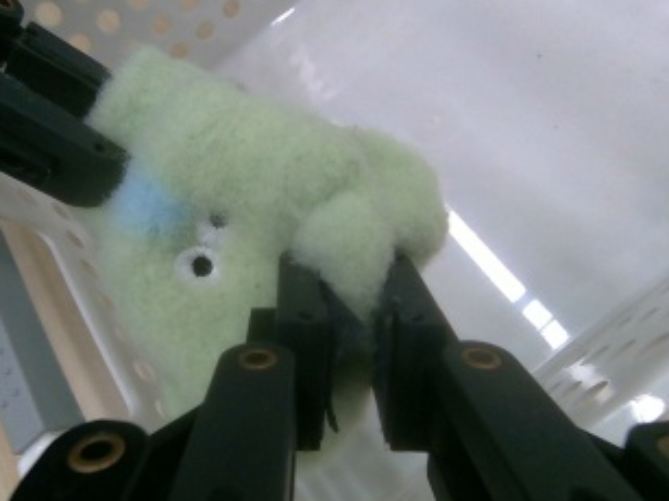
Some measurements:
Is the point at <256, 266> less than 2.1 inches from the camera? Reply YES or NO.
NO
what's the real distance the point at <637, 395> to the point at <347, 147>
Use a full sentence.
The vector from the point at <637, 395> to the point at <347, 147> has a length of 2.6 inches.
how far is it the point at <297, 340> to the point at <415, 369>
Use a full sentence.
The distance from the point at <297, 340> to the point at <415, 369> is 0.7 inches.
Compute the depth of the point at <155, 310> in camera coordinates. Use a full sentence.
By my estimate, the point at <155, 310> is 3.7 inches from the camera.
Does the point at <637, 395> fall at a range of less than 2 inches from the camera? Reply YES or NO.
NO
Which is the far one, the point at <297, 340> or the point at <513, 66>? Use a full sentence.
Of the point at <297, 340> and the point at <513, 66>, the more distant from the viewpoint is the point at <513, 66>.
